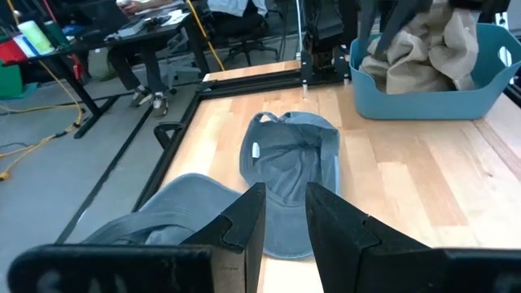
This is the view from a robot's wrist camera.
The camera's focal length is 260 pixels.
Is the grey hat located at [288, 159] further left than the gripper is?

no

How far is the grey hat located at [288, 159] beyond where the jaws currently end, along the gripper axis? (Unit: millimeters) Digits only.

385

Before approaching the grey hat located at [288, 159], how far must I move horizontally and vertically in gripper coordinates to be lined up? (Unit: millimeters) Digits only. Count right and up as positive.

[39, -140]

